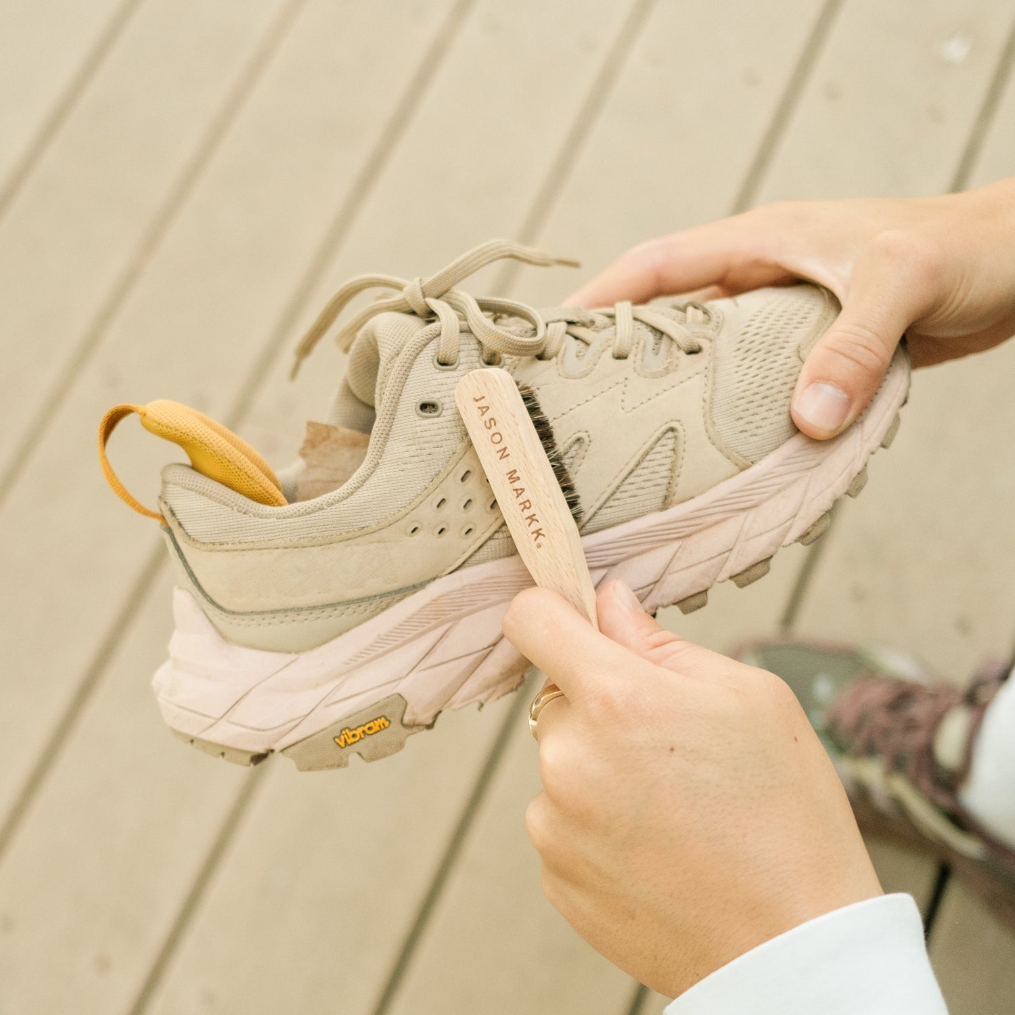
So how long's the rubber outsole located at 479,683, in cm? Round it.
26

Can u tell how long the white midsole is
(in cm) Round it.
28

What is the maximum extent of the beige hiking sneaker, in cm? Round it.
28

